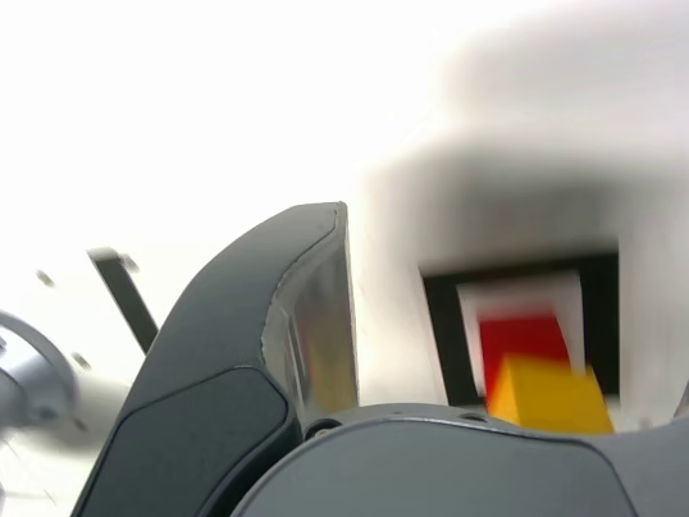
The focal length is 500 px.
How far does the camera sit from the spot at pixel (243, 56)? 226 millimeters
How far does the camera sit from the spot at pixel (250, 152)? 249 millimeters
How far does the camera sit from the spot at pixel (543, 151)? 225 millimeters
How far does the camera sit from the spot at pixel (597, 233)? 241 millimeters
